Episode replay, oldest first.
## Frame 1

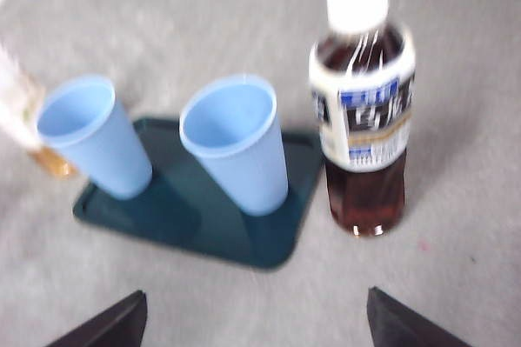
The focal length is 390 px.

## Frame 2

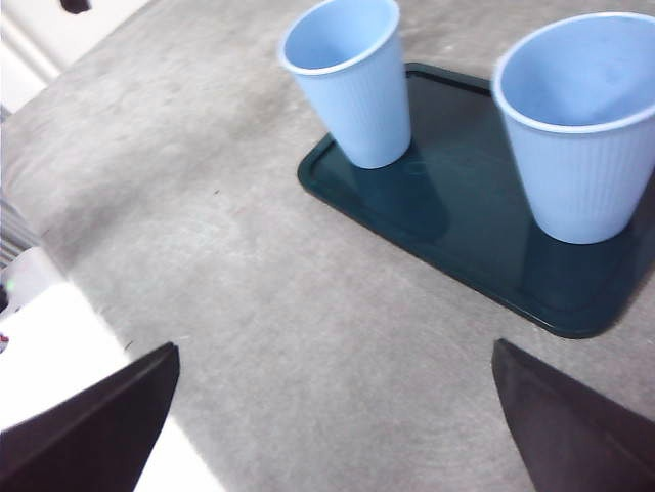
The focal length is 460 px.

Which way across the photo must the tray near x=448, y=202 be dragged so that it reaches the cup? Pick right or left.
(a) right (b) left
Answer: b
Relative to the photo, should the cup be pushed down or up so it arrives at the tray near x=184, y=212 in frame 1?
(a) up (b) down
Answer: b
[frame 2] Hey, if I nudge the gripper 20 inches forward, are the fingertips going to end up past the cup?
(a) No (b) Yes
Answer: b
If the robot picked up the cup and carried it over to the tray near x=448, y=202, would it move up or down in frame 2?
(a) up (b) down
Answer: b
